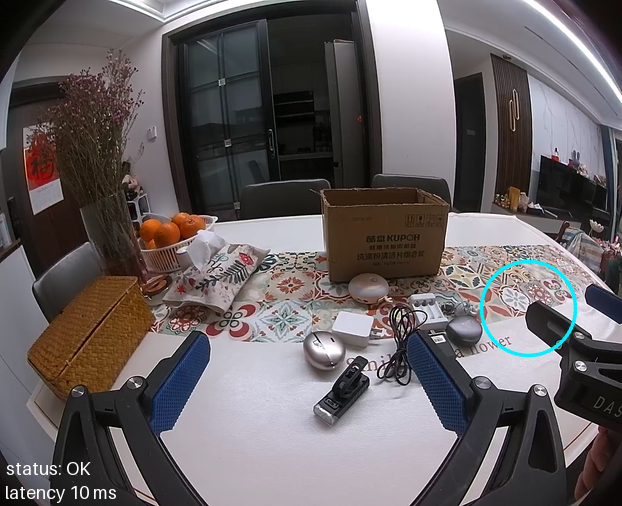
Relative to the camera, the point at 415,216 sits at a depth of 38.5cm.
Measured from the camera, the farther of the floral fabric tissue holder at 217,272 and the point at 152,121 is the point at 152,121.
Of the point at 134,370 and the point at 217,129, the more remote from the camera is the point at 217,129.
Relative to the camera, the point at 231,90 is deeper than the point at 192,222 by 78.8cm.
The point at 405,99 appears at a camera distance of 123.1cm.
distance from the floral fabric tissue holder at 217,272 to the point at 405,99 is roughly 161.4cm
